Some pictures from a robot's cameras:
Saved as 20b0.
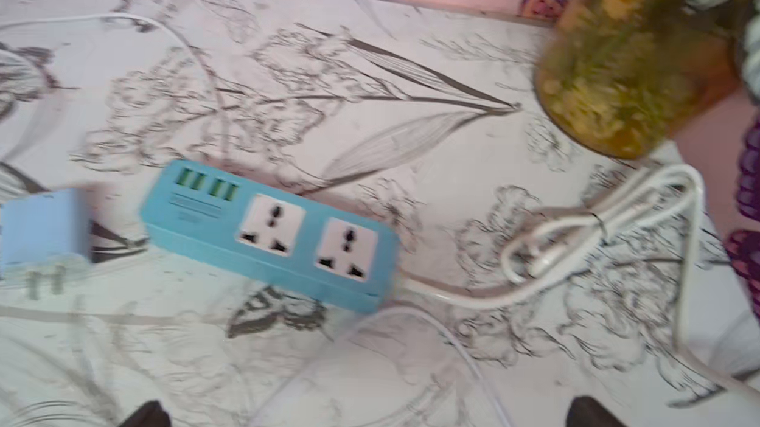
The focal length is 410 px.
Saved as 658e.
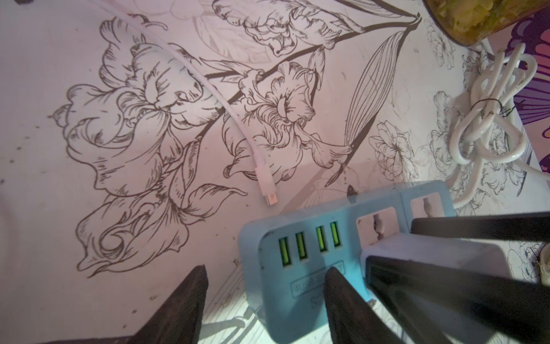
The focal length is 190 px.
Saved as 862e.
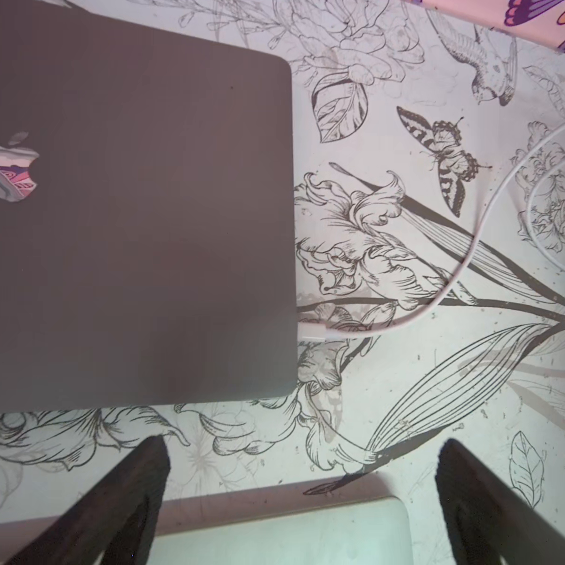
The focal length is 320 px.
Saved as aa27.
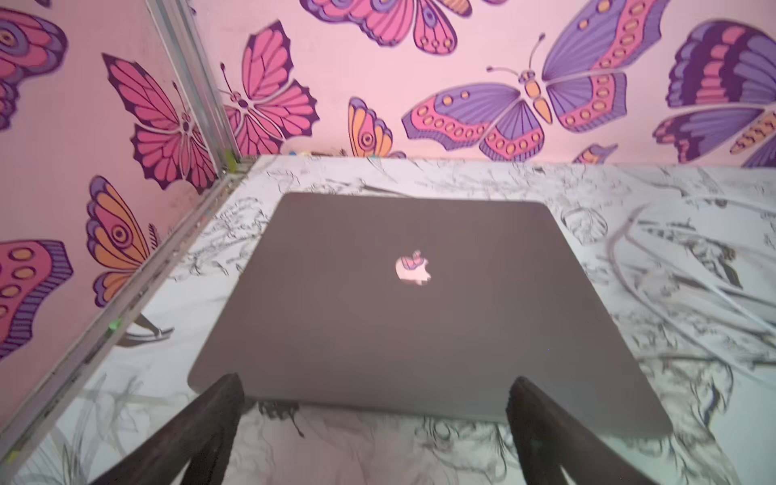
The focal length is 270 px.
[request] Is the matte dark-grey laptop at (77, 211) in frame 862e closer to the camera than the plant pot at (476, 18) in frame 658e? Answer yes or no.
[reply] Yes.
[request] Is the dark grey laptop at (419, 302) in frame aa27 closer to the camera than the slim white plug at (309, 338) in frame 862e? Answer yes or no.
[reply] No.
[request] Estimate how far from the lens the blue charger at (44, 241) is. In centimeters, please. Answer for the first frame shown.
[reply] Roughly 23.6cm.
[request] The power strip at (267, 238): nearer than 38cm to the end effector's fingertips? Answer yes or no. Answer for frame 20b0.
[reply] Yes.
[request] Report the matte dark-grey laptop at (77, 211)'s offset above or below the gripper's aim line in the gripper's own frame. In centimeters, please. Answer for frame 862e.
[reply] Up: 4.2cm.
